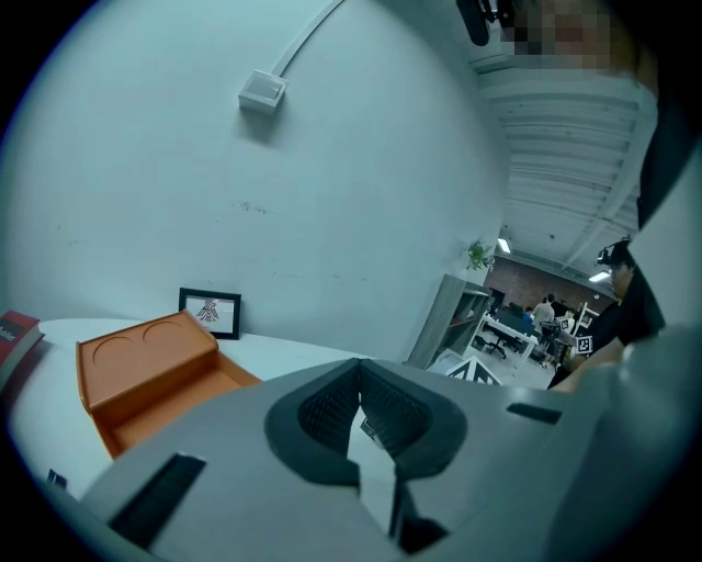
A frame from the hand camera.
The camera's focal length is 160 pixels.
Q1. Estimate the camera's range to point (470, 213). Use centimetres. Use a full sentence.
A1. Relative to the camera, point (470, 213) sits at a depth of 85.3 cm.

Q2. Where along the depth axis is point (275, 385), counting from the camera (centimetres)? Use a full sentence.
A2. The range from the camera to point (275, 385) is 6.8 cm.

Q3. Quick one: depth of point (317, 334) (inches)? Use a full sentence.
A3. Along the camera's viewing axis, point (317, 334) is 21.6 in out.

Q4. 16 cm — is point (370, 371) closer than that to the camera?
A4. yes

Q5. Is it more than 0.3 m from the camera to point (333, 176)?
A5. yes

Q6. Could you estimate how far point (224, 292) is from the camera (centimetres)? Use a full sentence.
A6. In this image, the depth of point (224, 292) is roughly 34.4 cm.

